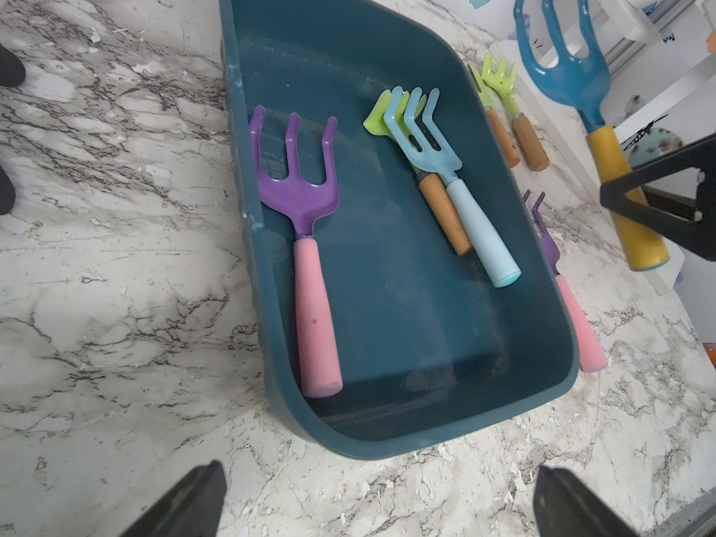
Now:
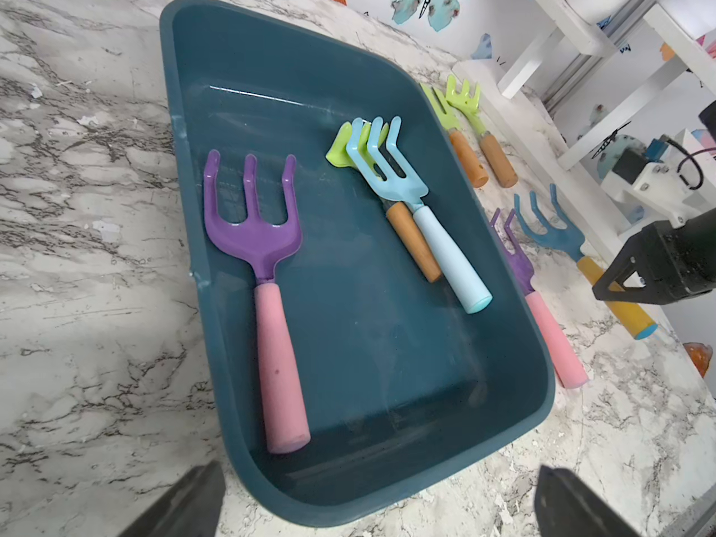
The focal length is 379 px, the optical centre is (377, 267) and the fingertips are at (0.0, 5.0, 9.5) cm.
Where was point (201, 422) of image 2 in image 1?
[241, 362]
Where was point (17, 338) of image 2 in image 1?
[78, 266]
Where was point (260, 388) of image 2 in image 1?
[297, 336]
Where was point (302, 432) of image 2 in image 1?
[335, 379]
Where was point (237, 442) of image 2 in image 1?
[283, 374]
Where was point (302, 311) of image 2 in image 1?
[335, 270]
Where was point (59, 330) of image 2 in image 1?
[115, 263]
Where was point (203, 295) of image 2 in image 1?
[256, 237]
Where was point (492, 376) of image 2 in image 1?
[515, 349]
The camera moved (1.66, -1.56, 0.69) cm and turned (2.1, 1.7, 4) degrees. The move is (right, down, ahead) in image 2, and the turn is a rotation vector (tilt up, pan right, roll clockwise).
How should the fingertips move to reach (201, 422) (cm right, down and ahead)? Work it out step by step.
Match in image 1: (241, 362)
Lens distortion: small, but non-square pixels can throw off triangulation
Depth ≈ 22.1 cm
Right of the camera ≈ -10.3 cm
Down from the camera ≈ 8.5 cm
Offset = (right, down, depth) − fingertips = (-10.3, 8.5, 22.1) − (0.0, 5.0, 9.5) = (-10.3, 3.5, 12.6) cm
If I closed now, would that point be between the fingertips? no
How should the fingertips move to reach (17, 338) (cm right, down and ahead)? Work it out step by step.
Match in image 1: (78, 266)
Lens distortion: small
Without the rotation = (78, 266) rotated by (-2.1, -1.7, -4) degrees = (60, 302)
Disparity in x = 60 − 17 = 43 px
Pixels from centre = 60 − 377 = -317 px
Depth = (focal length × move right − pixels from centre × move ahead) ÷ disparity = (379 × 1.66 − (-317) × 0.69) ÷ 43 = (629.14 − (-218.73)) ÷ 43 = 847.87 ÷ 43 = 19.7 cm
Right of the camera ≈ -18.8 cm
Down from the camera ≈ 3.4 cm
Offset = (right, down, depth) − fingertips = (-18.8, 3.4, 19.7) − (0.0, 5.0, 9.5) = (-18.8, -1.6, 10.2) cm
If I closed now, would that point be between the fingertips? no
